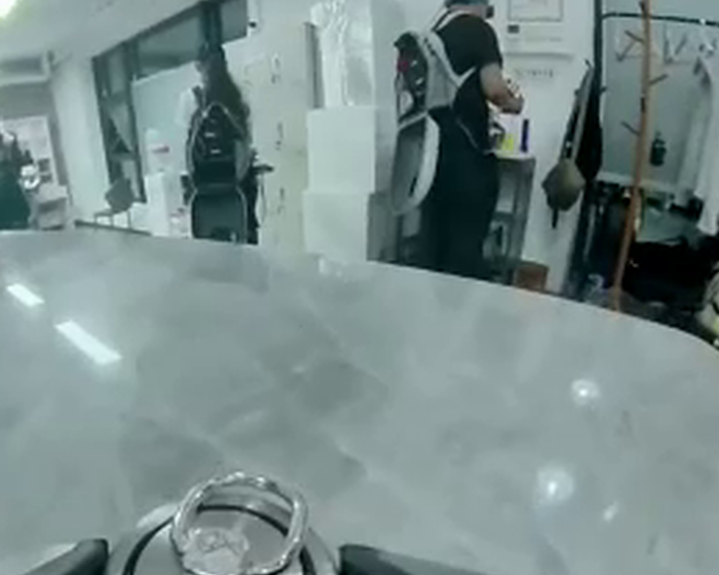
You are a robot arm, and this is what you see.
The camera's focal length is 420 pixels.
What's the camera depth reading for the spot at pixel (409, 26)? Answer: About 8.7 ft
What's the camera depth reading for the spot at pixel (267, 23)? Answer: About 10.3 ft
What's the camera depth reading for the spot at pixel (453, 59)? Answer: About 6.1 ft
